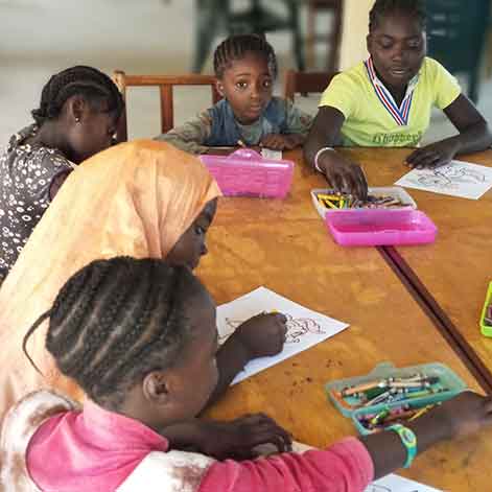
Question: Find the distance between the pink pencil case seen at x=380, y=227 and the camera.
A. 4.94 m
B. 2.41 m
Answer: B

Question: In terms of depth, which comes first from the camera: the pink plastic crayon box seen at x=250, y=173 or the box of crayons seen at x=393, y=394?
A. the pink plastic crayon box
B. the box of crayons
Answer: B

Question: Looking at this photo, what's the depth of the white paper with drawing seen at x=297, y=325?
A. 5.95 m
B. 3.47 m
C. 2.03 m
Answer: C

